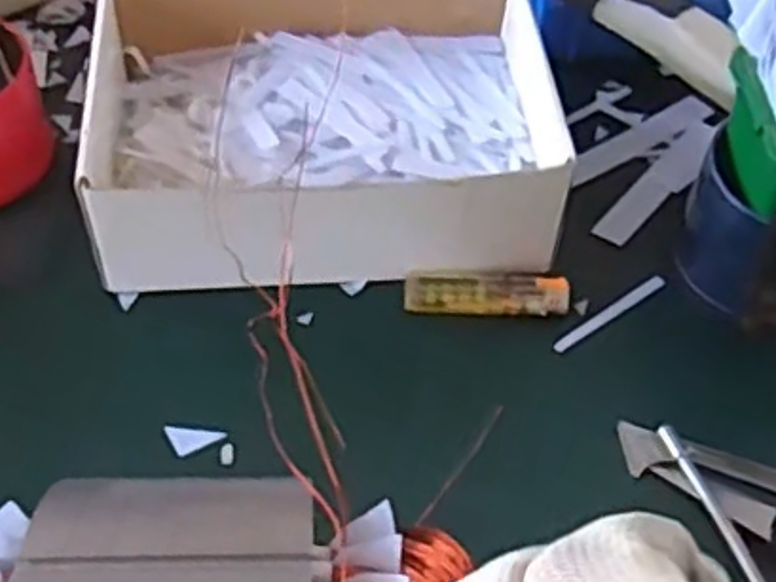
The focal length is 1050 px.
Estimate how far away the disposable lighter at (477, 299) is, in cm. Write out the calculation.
Edges: (403, 297), (571, 297)
Real span: about 8.9 cm
Apparent span = 571 - 403 = 168 px
Depth = focal length * real span / apparent span = 1050 * 8.9 / 168 = 55.6 cm
